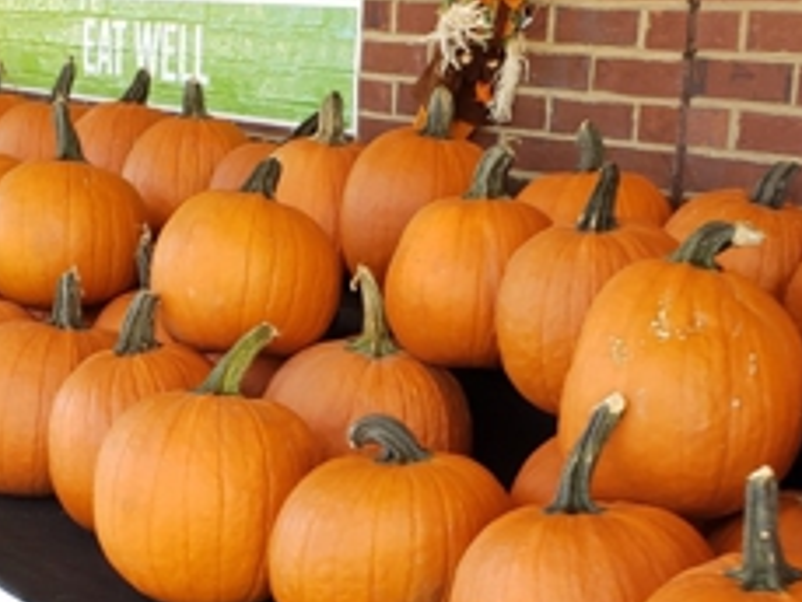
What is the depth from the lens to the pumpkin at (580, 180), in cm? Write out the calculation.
Edge pixels: (577, 133), (669, 216)
Real size parallel to the image plane ≈ 19.4 cm
Size in pixels = √((669 − 577)² + (216 − 133)²) = 124 px
Focal length ≈ 1450 px
Depth = focal length × real size ÷ size in pixels = 1450 × 19.4 ÷ 124 = 226.9 cm
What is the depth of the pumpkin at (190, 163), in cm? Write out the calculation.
Edge pixels: (234, 124), (150, 224)
Real size parallel to the image plane ≈ 26.2 cm
Size in pixels = √((234 − 150)² + (224 − 124)²) = 131 px
Depth = focal length × real size ÷ size in pixels = 1450 × 26.2 ÷ 131 = 290.0 cm
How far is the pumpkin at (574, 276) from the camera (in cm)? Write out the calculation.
Edge pixels: (619, 171), (496, 347)
Real size parallel to the image plane ≈ 27.2 cm
Size in pixels = √((619 − 496)² + (347 − 171)²) = 215 px
Depth = focal length × real size ÷ size in pixels = 1450 × 27.2 ÷ 215 = 183.4 cm
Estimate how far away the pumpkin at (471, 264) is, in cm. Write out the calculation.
Edge pixels: (506, 141), (426, 362)
Real size parallel to the image plane ≈ 32.9 cm
Size in pixels = √((506 − 426)² + (362 − 141)²) = 235 px
Depth = focal length × real size ÷ size in pixels = 1450 × 32.9 ÷ 235 = 203.0 cm
